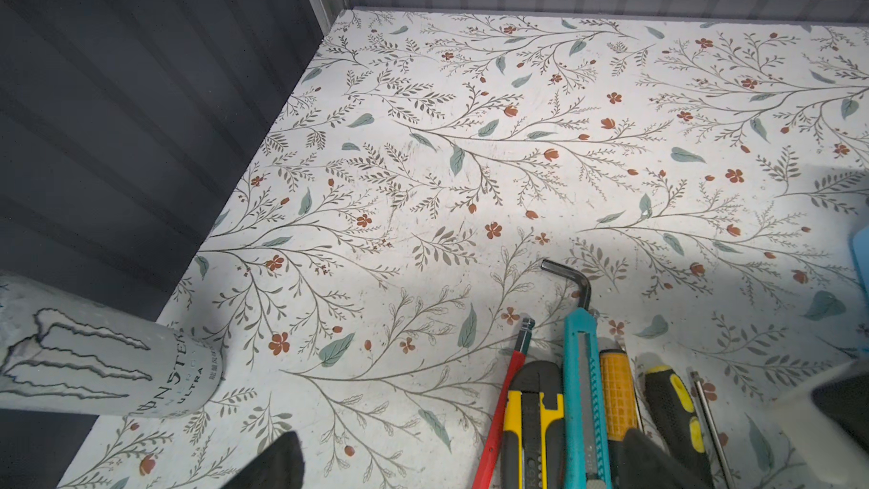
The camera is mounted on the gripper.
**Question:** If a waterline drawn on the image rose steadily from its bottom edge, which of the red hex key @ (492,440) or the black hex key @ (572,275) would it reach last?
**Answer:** The black hex key

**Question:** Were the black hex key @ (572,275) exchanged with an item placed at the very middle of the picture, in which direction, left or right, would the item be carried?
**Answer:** Right

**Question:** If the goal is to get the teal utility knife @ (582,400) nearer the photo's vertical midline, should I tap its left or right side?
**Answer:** Right

